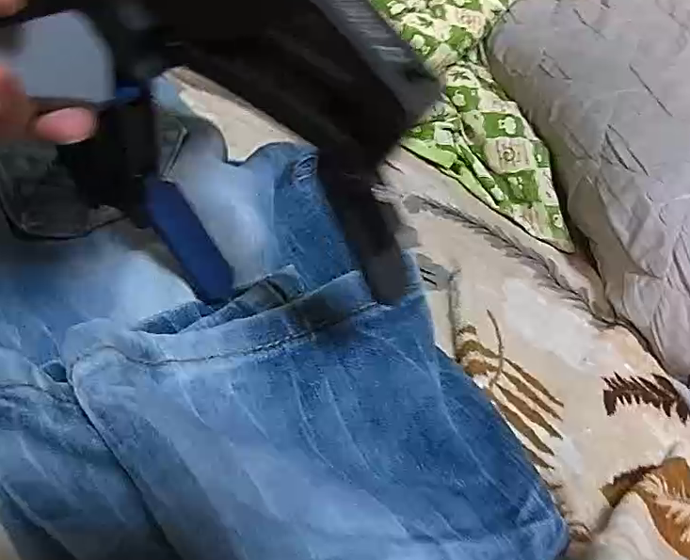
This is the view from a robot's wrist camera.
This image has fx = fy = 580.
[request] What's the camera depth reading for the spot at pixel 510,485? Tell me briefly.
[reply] 215 millimetres, roughly.
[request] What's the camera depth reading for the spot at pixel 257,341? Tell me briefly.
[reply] 217 millimetres, roughly.
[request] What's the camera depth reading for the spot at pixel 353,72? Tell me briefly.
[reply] 131 millimetres, roughly.
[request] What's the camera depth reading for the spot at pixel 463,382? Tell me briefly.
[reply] 244 millimetres, roughly.
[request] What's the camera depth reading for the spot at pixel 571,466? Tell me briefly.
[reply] 306 millimetres, roughly.
